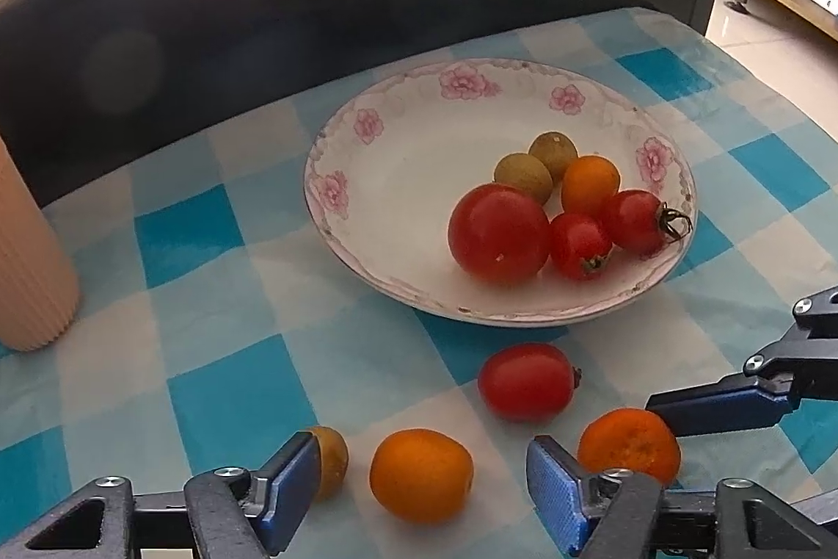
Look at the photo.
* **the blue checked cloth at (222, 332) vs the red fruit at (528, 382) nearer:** The red fruit.
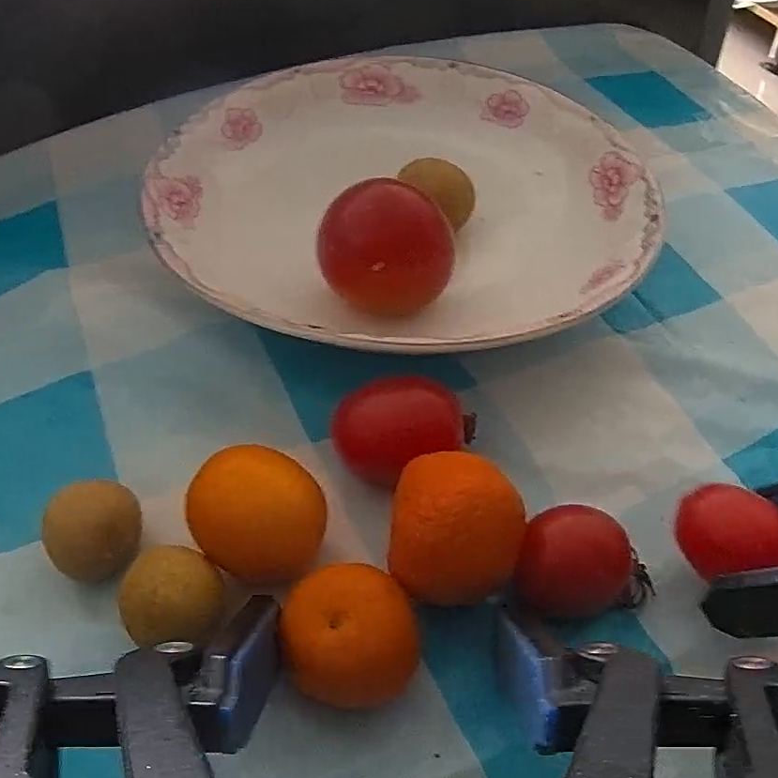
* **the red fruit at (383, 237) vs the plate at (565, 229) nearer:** The red fruit.
